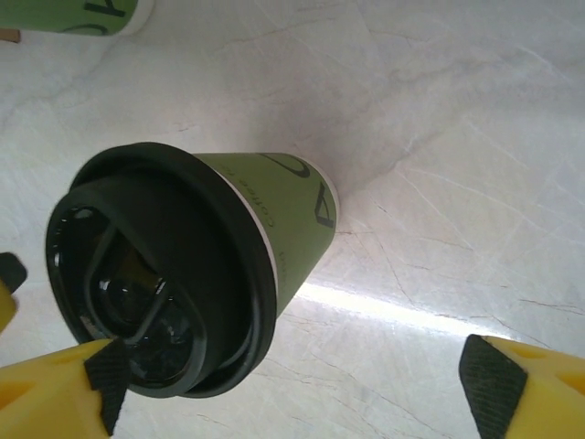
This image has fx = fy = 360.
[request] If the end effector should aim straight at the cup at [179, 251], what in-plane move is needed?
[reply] 2.9 cm to the left, 2.5 cm up.
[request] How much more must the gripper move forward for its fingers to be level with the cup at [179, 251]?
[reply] 1.1 cm.
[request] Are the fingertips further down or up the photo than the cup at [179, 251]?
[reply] Down.
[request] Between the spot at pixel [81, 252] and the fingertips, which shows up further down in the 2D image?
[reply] The fingertips.
